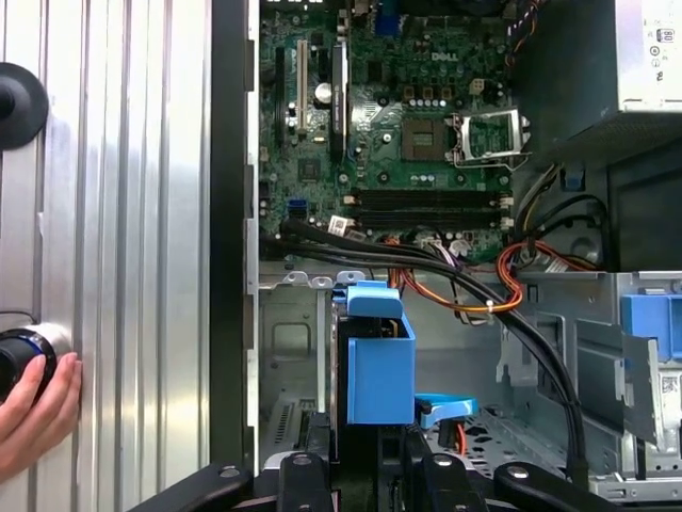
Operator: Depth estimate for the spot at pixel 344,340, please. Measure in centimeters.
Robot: 12.9 centimeters
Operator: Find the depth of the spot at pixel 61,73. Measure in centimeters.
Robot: 41.1 centimeters
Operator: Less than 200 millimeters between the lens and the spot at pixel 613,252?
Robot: no
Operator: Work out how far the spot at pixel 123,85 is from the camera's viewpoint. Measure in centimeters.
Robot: 41.4 centimeters
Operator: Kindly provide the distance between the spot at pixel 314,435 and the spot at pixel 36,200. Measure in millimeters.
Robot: 413 millimeters
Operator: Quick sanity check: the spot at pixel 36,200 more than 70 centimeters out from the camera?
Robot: no
